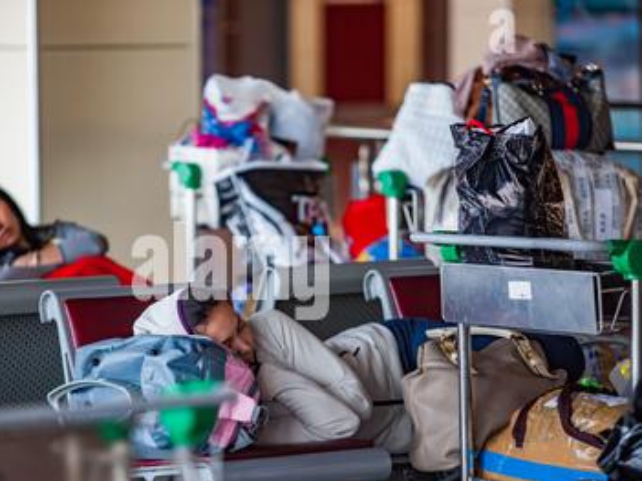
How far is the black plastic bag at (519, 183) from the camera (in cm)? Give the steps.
Edge pixels: (518, 119), (518, 264)
Actual size ≈ 36.8 cm
Apparent size = 264 − 119 = 145 px
Focal length ≈ 3630 px
Distance from the camera = focal length × actual size ÷ apparent size = 3630 × 36.8 ÷ 145 = 921.3 cm
